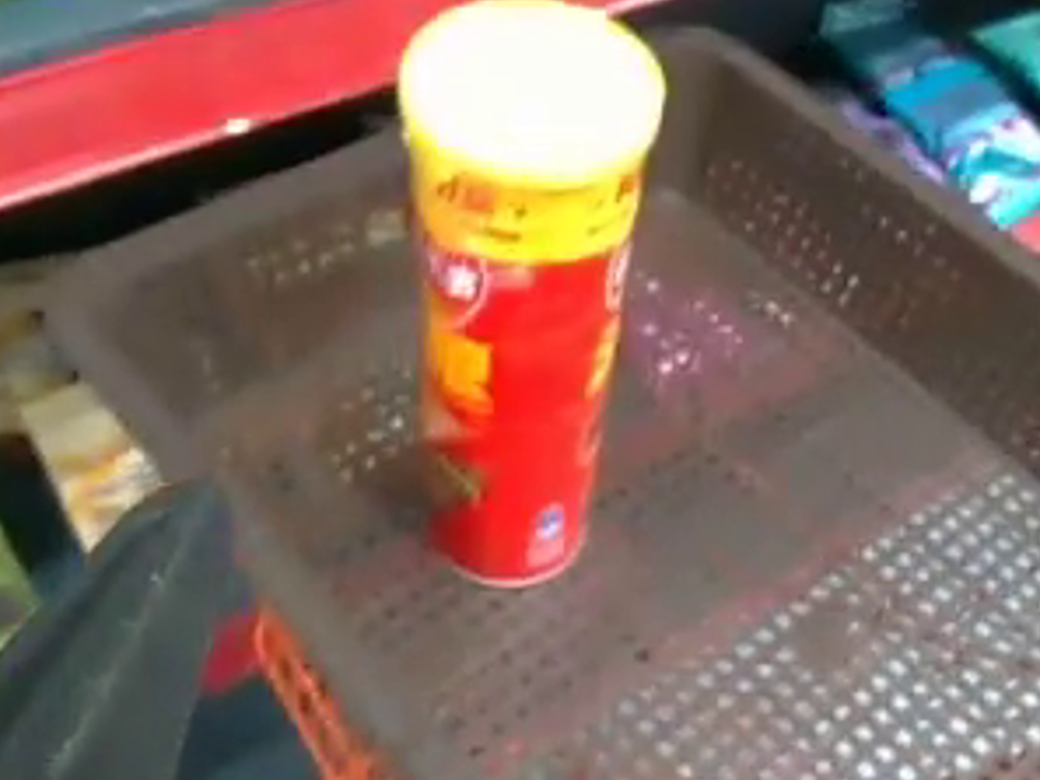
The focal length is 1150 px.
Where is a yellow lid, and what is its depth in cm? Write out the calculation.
Pixel: (530, 85)
Edge pixels: (400, 90), (663, 90)
Span in pixels = 663 - 400 = 263 px
Physical span: about 6.9 cm
Distance = focal length * physical span / span in pixels = 1150 * 6.9 / 263 = 30.2 cm
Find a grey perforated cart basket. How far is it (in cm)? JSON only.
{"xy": [992, 729], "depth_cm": 44.6}
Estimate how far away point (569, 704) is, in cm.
43.4
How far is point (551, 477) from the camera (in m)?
0.40
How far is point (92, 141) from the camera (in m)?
0.41
